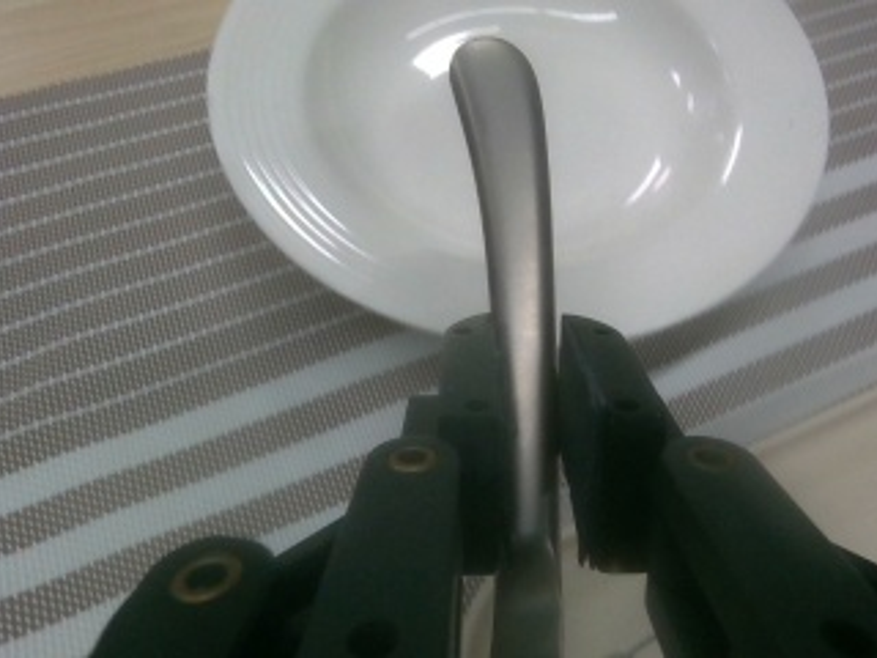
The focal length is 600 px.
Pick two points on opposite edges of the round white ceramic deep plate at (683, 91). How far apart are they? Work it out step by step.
Real span ≈ 18.8 cm
Opposite edges: (223, 167), (820, 167)
Span in the image = 820 - 223 = 597 px
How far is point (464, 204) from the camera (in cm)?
21.1
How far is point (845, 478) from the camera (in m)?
0.182
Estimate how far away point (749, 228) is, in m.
0.183
